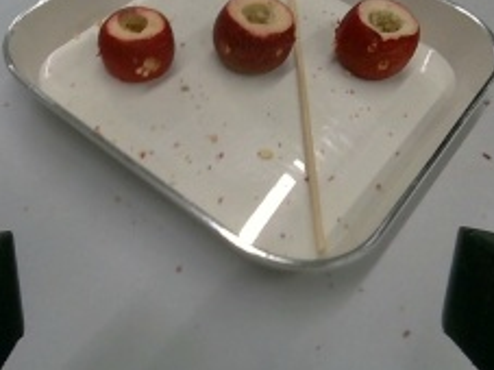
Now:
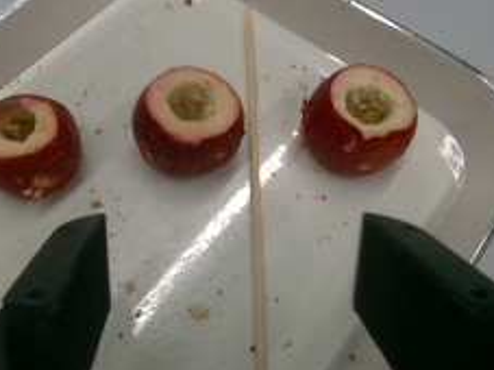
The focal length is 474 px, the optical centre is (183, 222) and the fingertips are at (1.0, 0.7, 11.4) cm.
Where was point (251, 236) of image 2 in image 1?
[300, 112]
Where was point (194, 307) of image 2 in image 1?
[262, 152]
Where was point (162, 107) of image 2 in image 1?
[239, 15]
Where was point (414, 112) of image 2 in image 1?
[417, 25]
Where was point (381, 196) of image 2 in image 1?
[393, 95]
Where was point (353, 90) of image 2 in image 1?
[373, 12]
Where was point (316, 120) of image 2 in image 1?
[347, 32]
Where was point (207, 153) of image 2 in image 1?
[270, 47]
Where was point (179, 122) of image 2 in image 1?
[251, 24]
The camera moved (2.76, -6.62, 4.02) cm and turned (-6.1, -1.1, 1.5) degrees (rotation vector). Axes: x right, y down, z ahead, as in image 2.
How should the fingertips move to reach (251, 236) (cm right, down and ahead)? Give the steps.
Match in image 1: (300, 112)
Lens distortion: small
Corrected for the turn = (300, 112) rotated by (6.1, 1.1, -1.5) degrees = (310, 53)
Shift in y = 53 − 236 = -183 px
Pixels from centre = 53 − 222 = -169 px
Depth = (focal length × move down − pixels from centre × move ahead) ÷ shift = (474 × (-6.62) − (-169) × 4.02) ÷ (-183) = (-3137.88 − (-679.38)) ÷ (-183) = -2458.5 ÷ (-183) = 13.4 cm
Right of the camera = (x − centre x) × depth ÷ focal length = (251 − 183) × 13.4 ÷ 474 = 1.9 cm
Down from the camera = (y − centre y) × depth ÷ focal length = (236 − 222) × 13.4 ÷ 474 = 0.4 cm
From the fingertips = (right, down, depth) − fingertips = (1.9, 0.4, 13.4) − (1.0, 0.7, 11.4) = (0.9, -0.3, 2.0) cm
Between the fingers? no
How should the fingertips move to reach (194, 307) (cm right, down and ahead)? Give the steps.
Match in image 1: (262, 152)
Lens distortion: small
Corrected for the turn = (262, 152) rotated by (6.1, 1.1, -1.5) degrees = (271, 97)
Shift in y = 97 − 307 = -210 px
Pixels from centre = 97 − 222 = -125 px
Depth = (focal length × move down − pixels from centre × move ahead) ÷ shift = (474 × (-6.62) − (-125) × 4.02) ÷ (-210) = (-3137.88 − (-502.5)) ÷ (-210) = -2635.38 ÷ (-210) = 12.5 cm
Right of the camera = (x − centre x) × depth ÷ focal length = (194 − 183) × 12.5 ÷ 474 = 0.3 cm
Down from the camera = (y − centre y) × depth ÷ focal length = (307 − 222) × 12.5 ÷ 474 = 2.2 cm
From the fingertips = (right, down, depth) − fingertips = (0.3, 2.2, 12.5) − (1.0, 0.7, 11.4) = (-0.7, 1.5, 1.1) cm
Between the fingers? no
